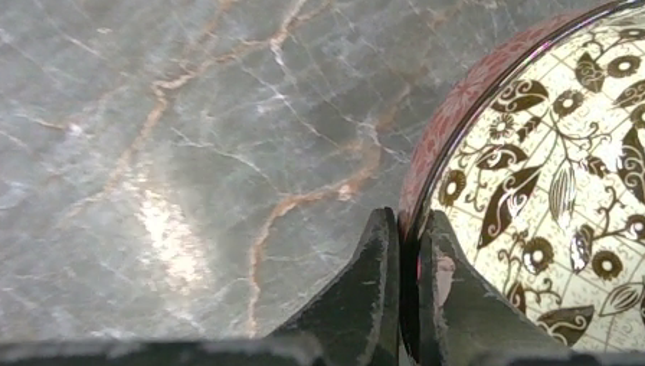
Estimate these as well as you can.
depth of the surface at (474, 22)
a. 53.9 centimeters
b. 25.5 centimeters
b
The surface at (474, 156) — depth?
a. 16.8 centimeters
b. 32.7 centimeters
a
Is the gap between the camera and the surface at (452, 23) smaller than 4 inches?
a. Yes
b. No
b
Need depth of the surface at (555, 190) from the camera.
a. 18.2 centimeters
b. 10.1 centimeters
a
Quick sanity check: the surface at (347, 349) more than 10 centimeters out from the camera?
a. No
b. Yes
a
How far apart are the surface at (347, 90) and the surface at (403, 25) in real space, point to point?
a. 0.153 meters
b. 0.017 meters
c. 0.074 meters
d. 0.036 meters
d
